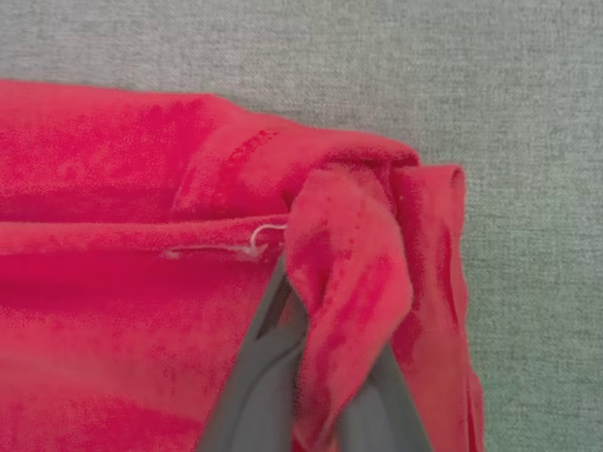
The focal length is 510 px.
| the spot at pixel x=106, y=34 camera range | 15.3 centimetres |
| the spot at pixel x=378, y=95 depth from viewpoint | 14.5 centimetres |
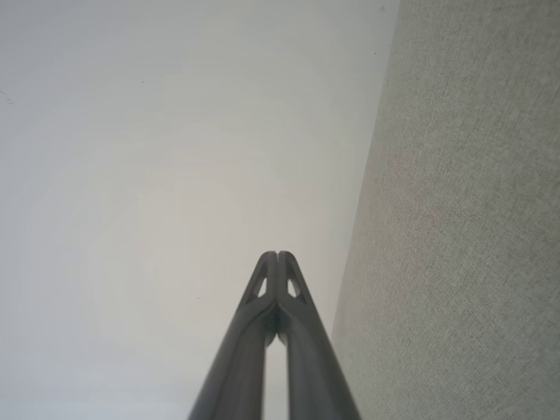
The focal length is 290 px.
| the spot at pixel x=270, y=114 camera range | 47.8 centimetres |
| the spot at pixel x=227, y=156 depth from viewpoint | 49.9 centimetres |
